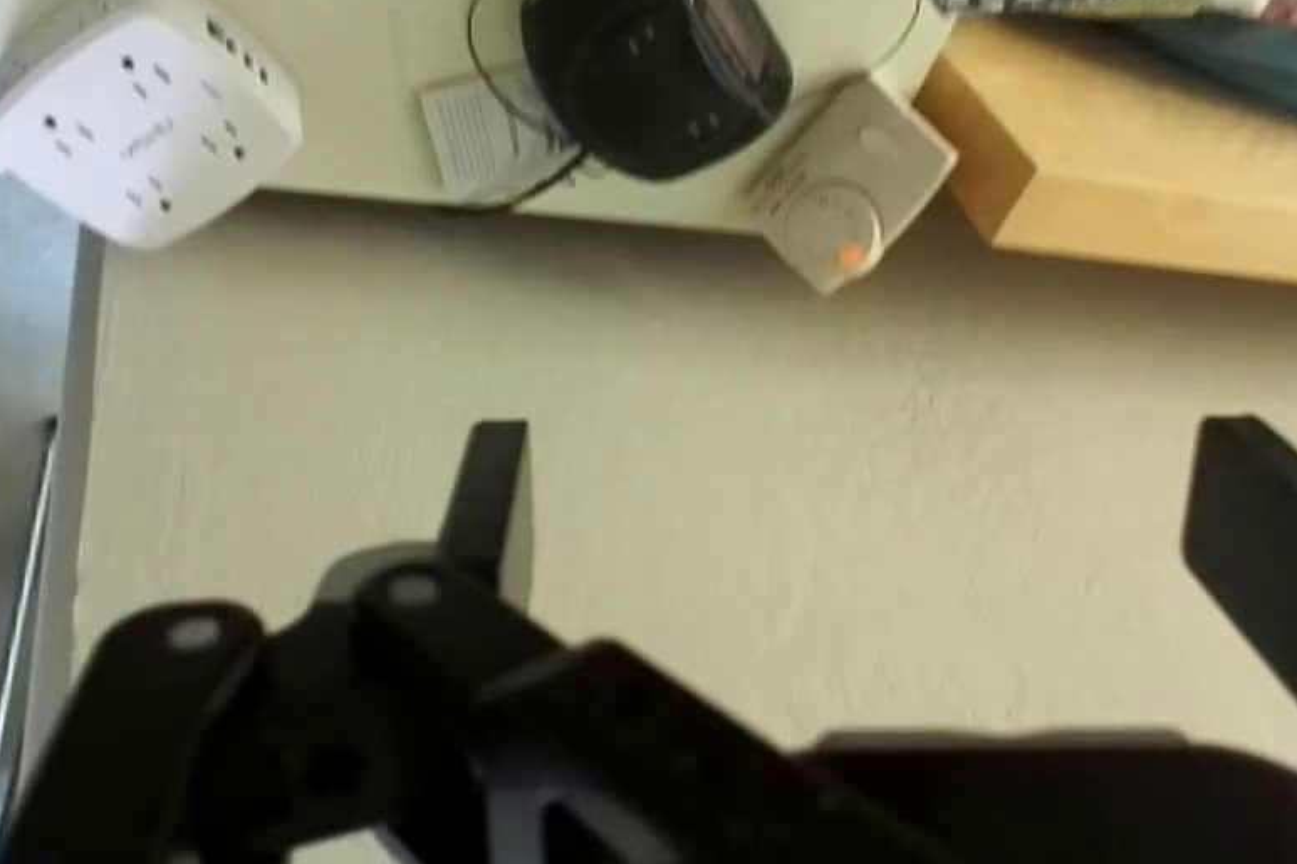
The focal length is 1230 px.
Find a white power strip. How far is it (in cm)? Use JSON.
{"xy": [140, 126], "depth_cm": 54.2}
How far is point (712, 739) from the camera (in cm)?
8.8
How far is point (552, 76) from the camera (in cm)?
57.1
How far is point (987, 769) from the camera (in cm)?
9.4
